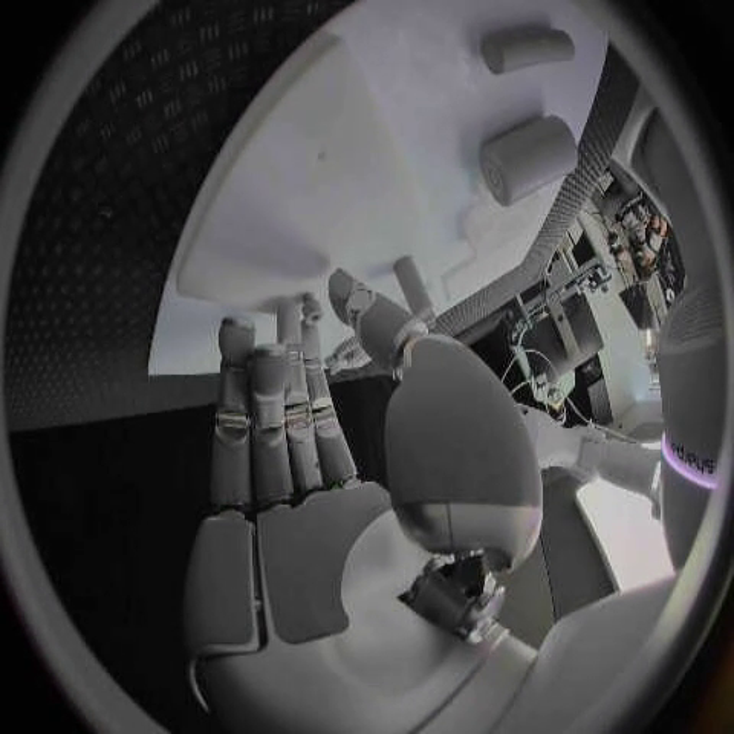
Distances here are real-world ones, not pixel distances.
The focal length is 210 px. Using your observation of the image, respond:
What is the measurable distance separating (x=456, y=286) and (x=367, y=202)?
0.753 ft

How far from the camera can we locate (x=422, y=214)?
0.124 meters

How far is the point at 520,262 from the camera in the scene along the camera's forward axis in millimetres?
302

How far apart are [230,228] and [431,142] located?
0.332 ft

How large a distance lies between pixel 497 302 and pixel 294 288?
2.146 ft

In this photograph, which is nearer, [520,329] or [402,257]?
[402,257]

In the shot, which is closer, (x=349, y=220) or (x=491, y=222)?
(x=349, y=220)

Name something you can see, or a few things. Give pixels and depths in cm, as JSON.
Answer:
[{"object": "board", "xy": [383, 170], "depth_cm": 8.1}]

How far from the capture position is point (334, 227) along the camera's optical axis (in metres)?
0.096

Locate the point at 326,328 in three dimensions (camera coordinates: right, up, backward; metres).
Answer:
(-0.037, 0.033, -0.215)

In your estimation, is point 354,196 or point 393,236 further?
point 393,236

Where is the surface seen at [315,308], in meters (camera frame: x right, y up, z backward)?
(-0.030, 0.030, -0.130)

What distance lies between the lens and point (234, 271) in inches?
3.43

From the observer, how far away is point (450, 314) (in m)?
0.430

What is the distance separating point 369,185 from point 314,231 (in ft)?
0.106

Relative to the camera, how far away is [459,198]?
11.9 centimetres

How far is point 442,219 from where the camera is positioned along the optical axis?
0.135 meters

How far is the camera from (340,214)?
0.299 feet
